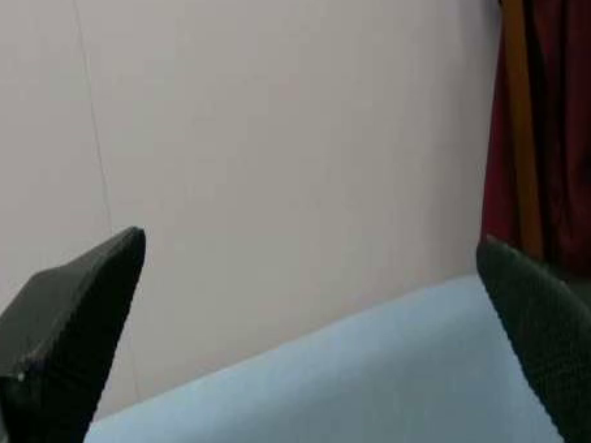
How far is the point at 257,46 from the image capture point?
25.99 inches

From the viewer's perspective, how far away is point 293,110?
687 mm

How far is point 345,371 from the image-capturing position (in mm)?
581

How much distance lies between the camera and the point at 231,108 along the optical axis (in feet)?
2.10

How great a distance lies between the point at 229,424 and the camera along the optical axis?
0.51m

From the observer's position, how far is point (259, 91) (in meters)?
0.66

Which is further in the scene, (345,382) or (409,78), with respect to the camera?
(409,78)

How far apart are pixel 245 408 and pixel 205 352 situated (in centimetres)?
10.9

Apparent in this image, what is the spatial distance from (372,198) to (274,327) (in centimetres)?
25.3

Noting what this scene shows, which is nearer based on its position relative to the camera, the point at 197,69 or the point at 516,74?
the point at 197,69

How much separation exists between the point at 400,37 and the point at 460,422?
505 mm

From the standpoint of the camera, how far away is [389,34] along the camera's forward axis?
774 mm

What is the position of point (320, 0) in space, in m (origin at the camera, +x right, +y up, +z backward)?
(0.041, 0.272, -0.712)

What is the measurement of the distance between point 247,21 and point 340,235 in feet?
0.97

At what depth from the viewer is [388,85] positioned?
0.77 meters

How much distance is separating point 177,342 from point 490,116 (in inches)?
27.88

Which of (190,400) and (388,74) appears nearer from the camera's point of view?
(190,400)

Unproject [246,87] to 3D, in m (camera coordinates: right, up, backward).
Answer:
(-0.076, 0.153, -0.653)

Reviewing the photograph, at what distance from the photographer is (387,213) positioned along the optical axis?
0.77 metres

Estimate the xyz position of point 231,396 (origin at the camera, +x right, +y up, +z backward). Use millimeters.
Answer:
(-83, -168, -529)

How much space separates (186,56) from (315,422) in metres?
0.43
